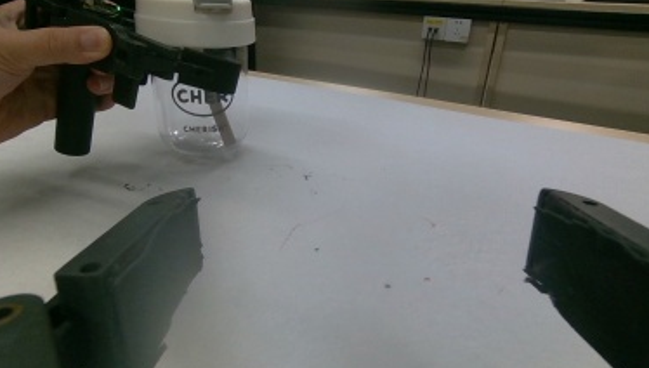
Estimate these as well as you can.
What depth would a depth sensor at the camera report for point (406, 337)?
Around 0.167 metres.

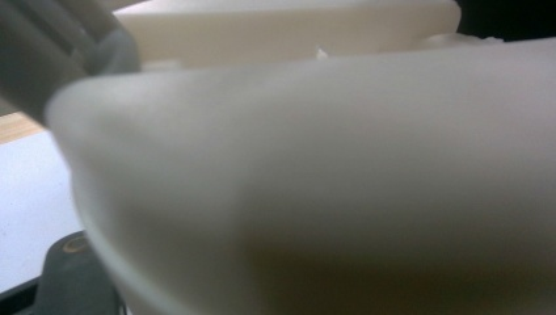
What depth would a depth sensor at the camera report for point (33, 259)?
Around 0.138 metres.

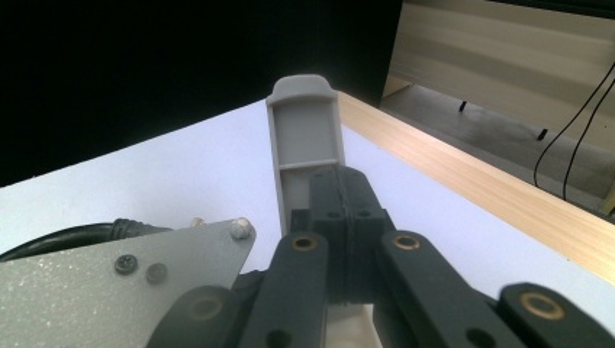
What depth would a depth sensor at the camera report for point (530, 137)?
Around 1.554 metres.

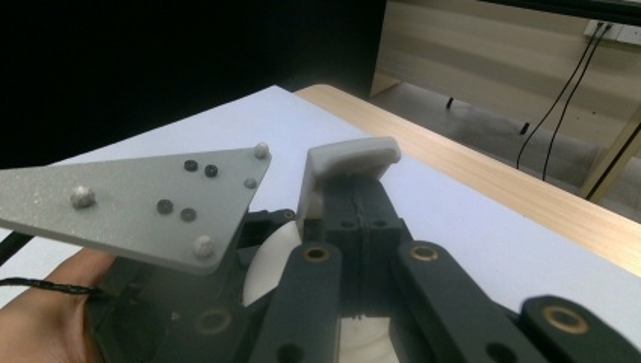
What depth would a depth sensor at the camera report for point (575, 292)?
Around 0.247 metres.

